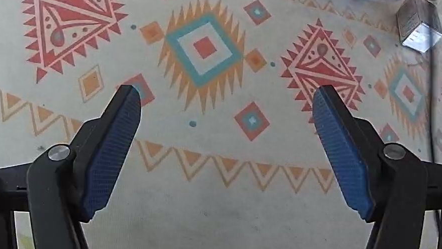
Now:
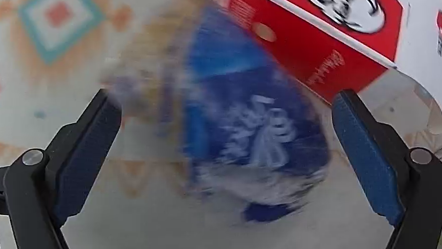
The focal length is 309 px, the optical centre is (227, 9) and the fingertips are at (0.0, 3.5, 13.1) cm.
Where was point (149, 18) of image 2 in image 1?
[275, 63]
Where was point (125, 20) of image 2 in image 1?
[258, 62]
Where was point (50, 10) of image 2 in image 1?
[197, 43]
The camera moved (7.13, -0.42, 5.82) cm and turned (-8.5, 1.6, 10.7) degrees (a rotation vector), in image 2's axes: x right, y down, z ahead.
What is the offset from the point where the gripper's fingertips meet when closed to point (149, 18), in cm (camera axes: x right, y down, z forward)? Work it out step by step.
Match in image 1: (275, 63)
Lens distortion: small
Corrected for the turn = (275, 63) rotated by (8.5, -1.6, -10.7) degrees = (270, 8)
Disparity in x = 270 - 149 = 121 px
Pixels from centre = 270 - 227 = 43 px
Depth = (focal length * move right - pixels from centre * move ahead) / disparity = (309 * 7.13 - 43 * 5.82) / 121 = (2203.17 - 250.26) / 121 = 1952.91 / 121 = 16.1 cm
Right of the camera = (x - centre x) * depth / focal length = (149 - 227) * 16.1 / 309 = -4.1 cm
Down from the camera = (y - centre y) * depth / focal length = (18 - 9) * 16.1 / 309 = 0.5 cm
Offset = (right, down, depth) - fingertips = (-4.1, 0.5, 16.1) - (0.0, 3.5, 13.1) = (-4.1, -3.0, 3.0) cm
Between the fingers? no
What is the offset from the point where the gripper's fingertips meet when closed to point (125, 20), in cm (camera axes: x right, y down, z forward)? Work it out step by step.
Match in image 1: (258, 62)
Lens distortion: small
Corrected for the turn = (258, 62) rotated by (8.5, -1.6, -10.7) degrees = (254, 10)
Disparity in x = 254 - 125 = 129 px
Pixels from centre = 254 - 227 = 27 px
Depth = (focal length * move right - pixels from centre * move ahead) / disparity = (309 * 7.13 - 27 * 5.82) / 129 = (2203.17 - 157.14) / 129 = 2046.03 / 129 = 15.9 cm
Right of the camera: about -5.4 cm
Down from the camera: about 0.6 cm
Offset = (right, down, depth) - fingertips = (-5.4, 0.6, 15.9) - (0.0, 3.5, 13.1) = (-5.4, -2.9, 2.8) cm
Between the fingers? no
